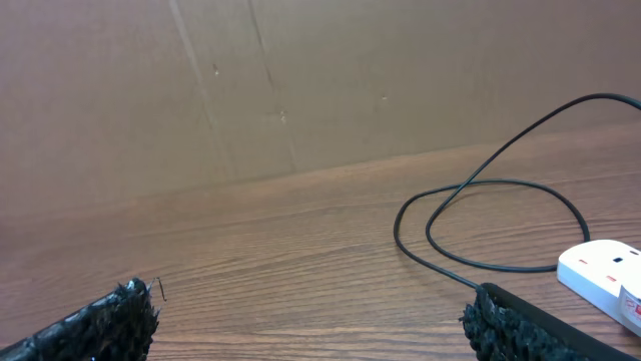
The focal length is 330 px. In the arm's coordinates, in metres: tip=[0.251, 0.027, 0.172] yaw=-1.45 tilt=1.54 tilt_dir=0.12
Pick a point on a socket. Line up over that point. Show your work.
Socket: pixel (603, 273)
Spot straight below the gripper: below the picture
Error right in the picture ≈ 0.200 m
Error up in the picture ≈ 0.132 m
Picture right, in the arm's axes = (cos(yaw), sin(yaw)) = (cos(-1.45), sin(-1.45)) = (0.121, -0.993)
Picture up, in the arm's axes = (-sin(yaw), cos(yaw)) = (0.993, 0.121)
Move = error right × picture right + error up × picture up = 0.200 × (0.121, -0.993) + 0.132 × (0.993, 0.121) = (0.155, -0.183) m
Target = tip + move = (0.251, 0.027) + (0.155, -0.183) = (0.406, -0.156) m
Length of the move = √(0.155² + (-0.183)²) = 0.240 m
Lined up already (within 0.02 m)? 0.240 ≥ 0.02, so no
